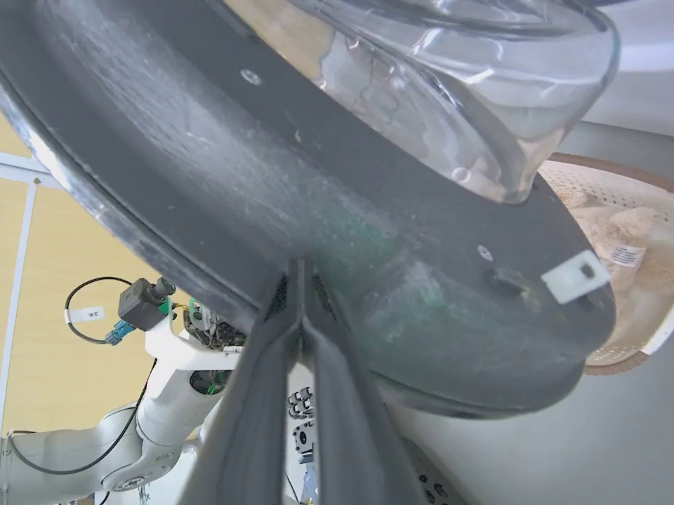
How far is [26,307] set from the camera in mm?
1242

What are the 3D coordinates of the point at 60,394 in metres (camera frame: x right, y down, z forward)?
(-1.269, 0.659, 1.426)

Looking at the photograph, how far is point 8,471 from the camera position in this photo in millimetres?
334

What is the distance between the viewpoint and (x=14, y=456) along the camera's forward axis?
34.3cm

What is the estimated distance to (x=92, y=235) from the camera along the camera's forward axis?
1308mm

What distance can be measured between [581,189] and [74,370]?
186.5 centimetres

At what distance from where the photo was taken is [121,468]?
40.9 cm

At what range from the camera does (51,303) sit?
4.248ft

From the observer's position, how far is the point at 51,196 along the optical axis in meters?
1.18

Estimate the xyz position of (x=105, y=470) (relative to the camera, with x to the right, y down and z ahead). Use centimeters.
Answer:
(-29.4, 28.0, 40.1)

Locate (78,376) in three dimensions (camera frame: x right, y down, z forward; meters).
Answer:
(-1.168, 0.567, 1.417)

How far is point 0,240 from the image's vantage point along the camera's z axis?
1120 millimetres

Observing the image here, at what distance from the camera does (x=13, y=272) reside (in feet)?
3.86
